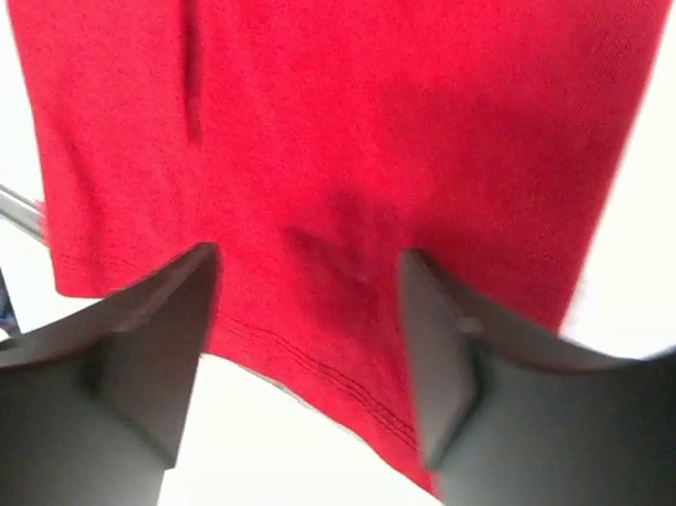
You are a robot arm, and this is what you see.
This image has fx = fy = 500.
Distance of the red cloth at (321, 83) from the gripper fingertips, in cm?
~5.5 centimeters
